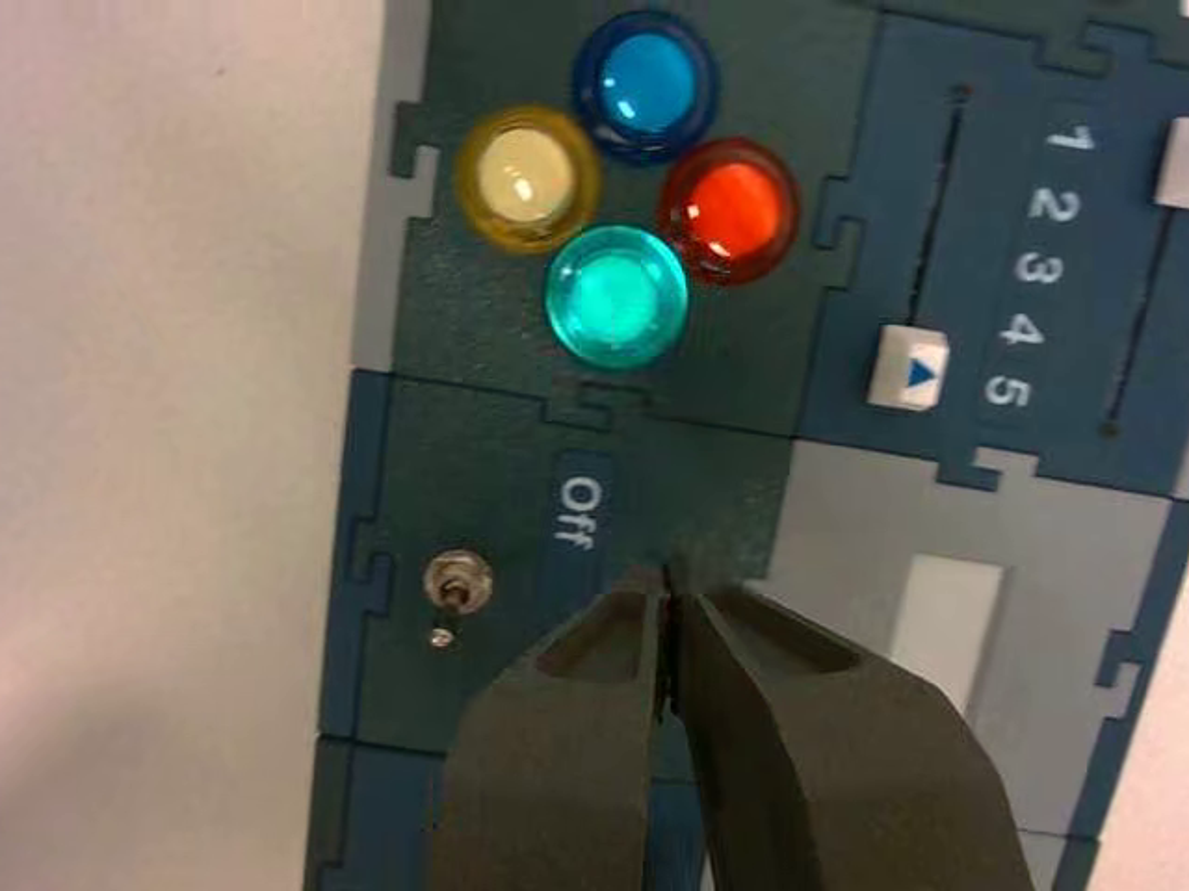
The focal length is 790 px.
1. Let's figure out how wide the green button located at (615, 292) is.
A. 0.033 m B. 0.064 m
A.
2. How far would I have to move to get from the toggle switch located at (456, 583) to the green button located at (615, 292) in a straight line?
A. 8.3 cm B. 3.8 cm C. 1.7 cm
A.
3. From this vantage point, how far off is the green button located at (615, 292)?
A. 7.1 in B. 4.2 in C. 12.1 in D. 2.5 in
A.
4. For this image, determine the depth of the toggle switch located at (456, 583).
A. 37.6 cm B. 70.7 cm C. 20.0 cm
C.
